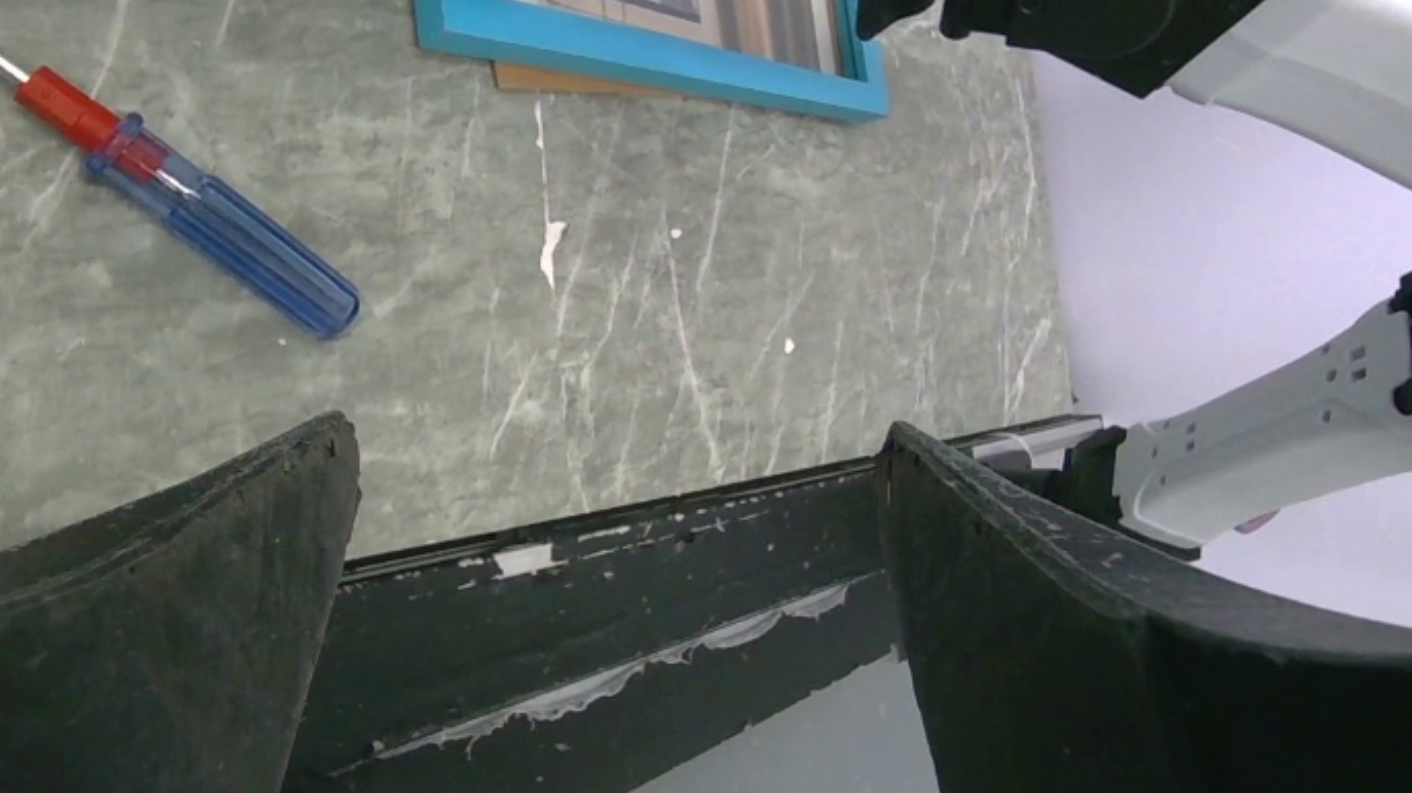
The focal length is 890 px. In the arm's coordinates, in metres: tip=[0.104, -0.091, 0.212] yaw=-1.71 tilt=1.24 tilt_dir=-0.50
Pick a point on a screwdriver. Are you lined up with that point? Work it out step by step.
Screwdriver: pixel (132, 163)
Spot straight below the gripper: (190, 461)
Offset right in the image ~ -0.033 m
Offset up in the image ~ 0.089 m
Image right, in the arm's axes = (cos(yaw), sin(yaw)) = (cos(-1.71), sin(-1.71)) = (-0.139, -0.990)
Image up, in the arm's axes = (-sin(yaw), cos(yaw)) = (0.990, -0.139)
Move = offset right * image right + offset up * image up = -0.033 * (-0.139, -0.990) + 0.089 * (0.990, -0.139) = (0.093, 0.020) m
New position = tip + move = (0.104, -0.091) + (0.093, 0.020) = (0.197, -0.071) m
Length of the move = sqrt(0.093**2 + 0.020**2) = 0.095 m
Lined up (within 0.02 m)? 0.095 >= 0.02, so no
